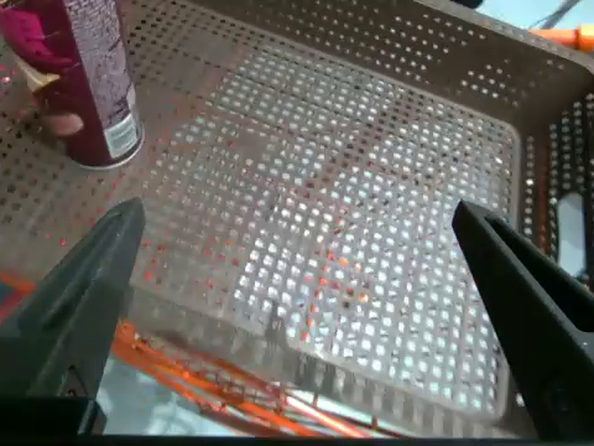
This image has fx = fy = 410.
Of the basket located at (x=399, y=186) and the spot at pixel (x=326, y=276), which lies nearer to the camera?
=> The nearer one is the spot at pixel (x=326, y=276).
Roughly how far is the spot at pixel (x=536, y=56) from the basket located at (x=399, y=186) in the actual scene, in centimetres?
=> My estimate is 17.4cm.
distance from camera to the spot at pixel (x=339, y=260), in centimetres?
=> Around 33.0cm.
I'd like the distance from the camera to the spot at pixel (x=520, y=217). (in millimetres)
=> Approximately 381mm.
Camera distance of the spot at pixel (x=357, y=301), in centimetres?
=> Around 31.7cm.
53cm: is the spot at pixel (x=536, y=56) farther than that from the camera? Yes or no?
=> no
